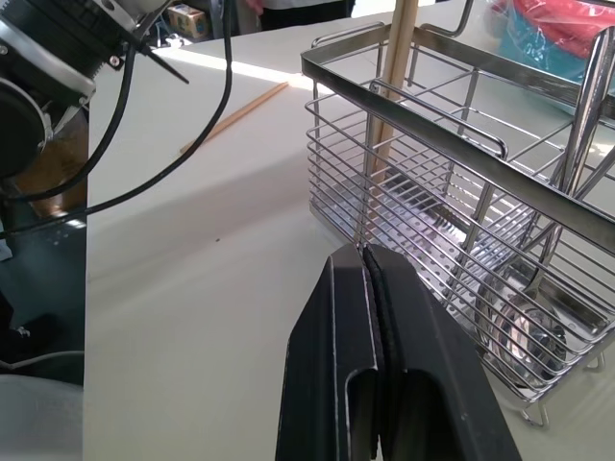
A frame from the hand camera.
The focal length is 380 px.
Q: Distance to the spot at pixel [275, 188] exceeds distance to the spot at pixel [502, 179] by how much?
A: 0.218 m
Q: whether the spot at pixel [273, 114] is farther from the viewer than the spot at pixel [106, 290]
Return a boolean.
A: true
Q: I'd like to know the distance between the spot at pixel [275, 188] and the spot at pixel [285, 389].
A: 0.317 m
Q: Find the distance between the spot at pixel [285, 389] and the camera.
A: 0.062 m
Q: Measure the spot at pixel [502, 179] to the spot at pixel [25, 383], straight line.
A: 0.462 m
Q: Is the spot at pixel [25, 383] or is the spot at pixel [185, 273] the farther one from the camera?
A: the spot at pixel [25, 383]
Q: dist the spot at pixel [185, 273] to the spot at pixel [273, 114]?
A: 0.257 m
